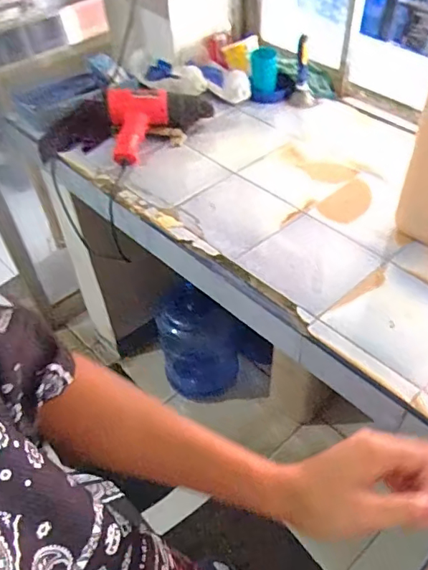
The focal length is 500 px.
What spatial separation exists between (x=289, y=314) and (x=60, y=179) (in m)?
0.654

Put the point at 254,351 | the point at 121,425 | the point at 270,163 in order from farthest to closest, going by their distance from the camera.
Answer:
1. the point at 254,351
2. the point at 270,163
3. the point at 121,425

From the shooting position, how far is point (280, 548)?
4.535 feet

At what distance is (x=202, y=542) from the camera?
140.8 centimetres

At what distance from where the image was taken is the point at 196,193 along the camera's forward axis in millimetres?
1076

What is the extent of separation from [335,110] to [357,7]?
0.824ft

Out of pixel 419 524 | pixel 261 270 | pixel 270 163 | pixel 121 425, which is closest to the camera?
pixel 419 524

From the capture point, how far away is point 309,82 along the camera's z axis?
130.6cm

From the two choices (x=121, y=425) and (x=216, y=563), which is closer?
(x=121, y=425)

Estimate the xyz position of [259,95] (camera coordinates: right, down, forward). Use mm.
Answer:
(120, -474, 1343)

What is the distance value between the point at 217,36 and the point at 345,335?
979 mm

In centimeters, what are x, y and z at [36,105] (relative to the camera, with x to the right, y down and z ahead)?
(-41.9, -41.8, 129.1)

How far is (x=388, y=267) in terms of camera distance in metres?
0.874

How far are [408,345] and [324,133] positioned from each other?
0.642 metres

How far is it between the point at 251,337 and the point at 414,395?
3.057 feet

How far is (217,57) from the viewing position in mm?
1397

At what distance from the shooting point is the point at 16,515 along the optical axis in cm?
26.6

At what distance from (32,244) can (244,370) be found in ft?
4.720

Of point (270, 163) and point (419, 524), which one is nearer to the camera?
point (419, 524)

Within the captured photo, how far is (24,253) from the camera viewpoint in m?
1.886

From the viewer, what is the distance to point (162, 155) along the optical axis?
118.9cm

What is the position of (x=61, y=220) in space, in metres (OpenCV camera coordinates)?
(-0.443, -0.180, 1.534)

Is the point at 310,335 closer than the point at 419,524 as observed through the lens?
No
